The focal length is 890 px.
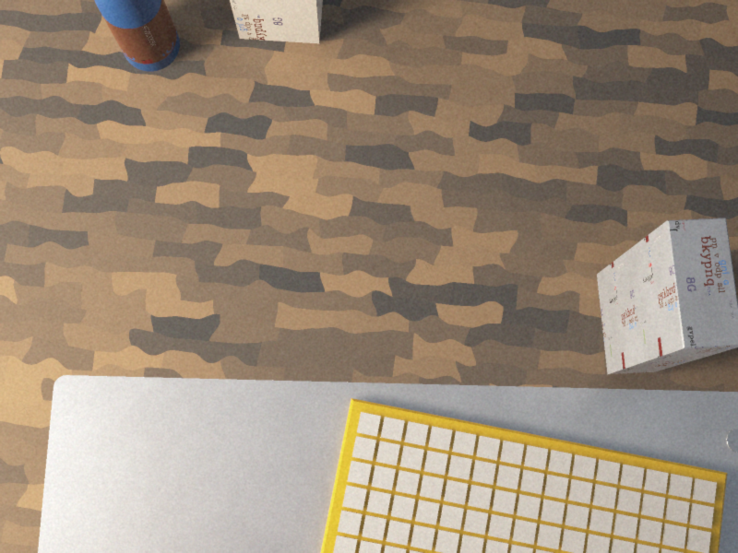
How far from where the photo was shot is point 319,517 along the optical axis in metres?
0.70

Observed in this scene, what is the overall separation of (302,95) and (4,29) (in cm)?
26.7

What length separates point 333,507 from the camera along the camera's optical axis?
689 mm

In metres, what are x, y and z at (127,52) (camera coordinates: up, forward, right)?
(0.187, 0.746, -0.201)

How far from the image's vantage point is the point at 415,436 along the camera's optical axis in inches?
27.48

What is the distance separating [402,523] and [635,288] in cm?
24.8

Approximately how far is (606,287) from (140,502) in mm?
407

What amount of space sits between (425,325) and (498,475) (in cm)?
13.2

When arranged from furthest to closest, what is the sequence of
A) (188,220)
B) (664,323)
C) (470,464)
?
(188,220) → (470,464) → (664,323)

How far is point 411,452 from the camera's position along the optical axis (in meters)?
0.70

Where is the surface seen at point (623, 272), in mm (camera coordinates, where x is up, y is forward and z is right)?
(3, 674, 192)

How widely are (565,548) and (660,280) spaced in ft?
0.74

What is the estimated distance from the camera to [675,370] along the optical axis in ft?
2.40

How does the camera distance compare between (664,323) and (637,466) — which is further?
(637,466)

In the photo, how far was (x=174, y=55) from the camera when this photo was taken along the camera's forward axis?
77.3 cm

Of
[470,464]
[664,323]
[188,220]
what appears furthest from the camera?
[188,220]

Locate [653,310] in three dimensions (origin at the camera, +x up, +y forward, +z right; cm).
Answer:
(-2.3, 61.2, 19.5)

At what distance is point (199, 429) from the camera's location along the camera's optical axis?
0.71 meters

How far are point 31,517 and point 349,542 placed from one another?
0.815 feet

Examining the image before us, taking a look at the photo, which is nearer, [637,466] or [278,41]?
[637,466]

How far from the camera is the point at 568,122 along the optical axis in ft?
2.53

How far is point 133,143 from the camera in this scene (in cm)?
76.0
